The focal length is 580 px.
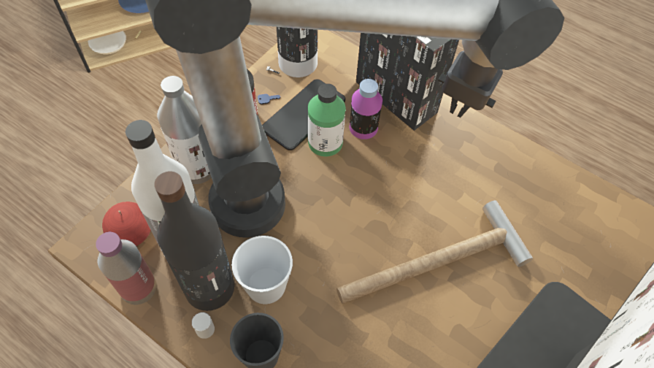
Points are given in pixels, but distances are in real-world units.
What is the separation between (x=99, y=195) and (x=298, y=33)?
101.5cm

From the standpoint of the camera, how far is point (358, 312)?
2.841ft

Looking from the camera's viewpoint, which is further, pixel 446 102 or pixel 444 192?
pixel 446 102

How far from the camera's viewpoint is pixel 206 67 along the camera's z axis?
0.62 metres

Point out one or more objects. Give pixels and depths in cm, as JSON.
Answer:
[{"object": "bottle", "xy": [366, 110], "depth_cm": 96.8}, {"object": "cup", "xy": [257, 340], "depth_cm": 83.5}]

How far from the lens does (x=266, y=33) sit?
2123mm

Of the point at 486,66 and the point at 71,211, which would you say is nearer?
the point at 486,66

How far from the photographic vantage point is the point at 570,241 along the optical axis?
36.92 inches

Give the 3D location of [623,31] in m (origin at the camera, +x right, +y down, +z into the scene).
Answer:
(1.116, -0.573, 2.172)

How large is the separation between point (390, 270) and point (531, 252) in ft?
0.78

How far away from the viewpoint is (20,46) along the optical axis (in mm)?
2058

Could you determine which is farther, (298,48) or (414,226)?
(298,48)

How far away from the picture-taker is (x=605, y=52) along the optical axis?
2.11 metres

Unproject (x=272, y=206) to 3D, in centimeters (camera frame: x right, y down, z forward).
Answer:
(-8.6, 3.5, 91.9)

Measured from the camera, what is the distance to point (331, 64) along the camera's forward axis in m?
1.13

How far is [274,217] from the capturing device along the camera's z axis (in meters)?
0.91

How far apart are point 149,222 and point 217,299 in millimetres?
149

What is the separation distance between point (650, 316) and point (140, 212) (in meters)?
0.68
